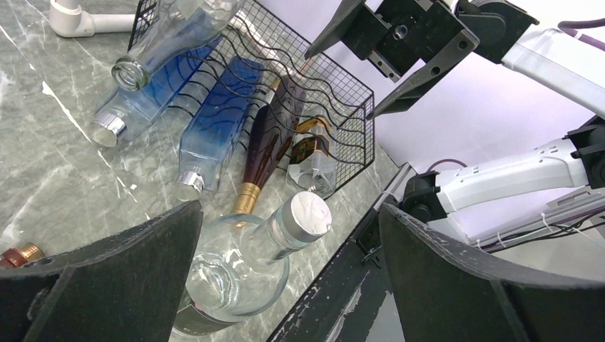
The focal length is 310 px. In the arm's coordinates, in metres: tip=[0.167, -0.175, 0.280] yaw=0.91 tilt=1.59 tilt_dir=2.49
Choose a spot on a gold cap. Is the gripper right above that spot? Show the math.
Gold cap: at (248, 194)
Spot straight below the gripper: (149, 327)
Offset right in the picture: about 0.065 m
Offset up in the picture: about 0.169 m
Picture right, in the arm's axes = (cos(yaw), sin(yaw)) = (cos(0.91), sin(0.91)) = (0.614, 0.790)
Picture up, in the arm's axes = (-sin(yaw), cos(yaw)) = (-0.790, 0.614)
Move = offset right * picture right + offset up * picture up = 0.065 * (0.614, 0.790) + 0.169 * (-0.790, 0.614) = (-0.094, 0.155) m
Target = tip + move = (0.167, -0.175) + (-0.094, 0.155) = (0.073, -0.020) m
Length of the move = sqrt((-0.094)^2 + 0.155^2) = 0.181 m
Lined up (within 0.02 m)? 0.181 >= 0.02, so no
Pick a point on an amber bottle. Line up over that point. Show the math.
Amber bottle: at (274, 126)
Spot straight below the gripper: (149, 327)
Offset right in the picture: about 0.085 m
Offset up in the picture: about 0.303 m
Picture right, in the arm's axes = (cos(yaw), sin(yaw)) = (cos(0.91), sin(0.91)) = (0.614, 0.790)
Picture up, in the arm's axes = (-sin(yaw), cos(yaw)) = (-0.790, 0.614)
Move = offset right * picture right + offset up * picture up = 0.085 * (0.614, 0.790) + 0.303 * (-0.790, 0.614) = (-0.187, 0.253) m
Target = tip + move = (0.167, -0.175) + (-0.187, 0.253) = (-0.020, 0.078) m
Length of the move = sqrt((-0.187)^2 + 0.253^2) = 0.315 m
Already lined up (within 0.02 m)? 0.315 >= 0.02, so no
